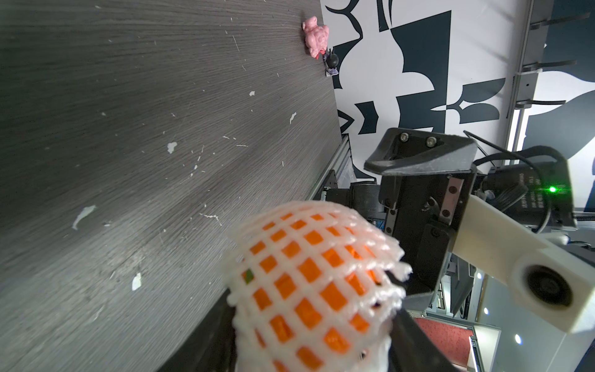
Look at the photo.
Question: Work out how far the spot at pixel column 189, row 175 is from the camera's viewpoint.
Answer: That's 0.202 m.

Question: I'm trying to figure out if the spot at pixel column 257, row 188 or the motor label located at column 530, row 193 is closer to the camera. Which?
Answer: The motor label located at column 530, row 193 is closest.

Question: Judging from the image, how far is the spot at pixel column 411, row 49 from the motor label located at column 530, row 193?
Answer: About 0.512 m, straight-line.

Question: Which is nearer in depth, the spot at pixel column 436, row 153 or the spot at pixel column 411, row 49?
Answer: The spot at pixel column 436, row 153 is in front.

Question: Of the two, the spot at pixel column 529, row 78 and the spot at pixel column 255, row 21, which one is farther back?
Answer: The spot at pixel column 529, row 78, by depth.

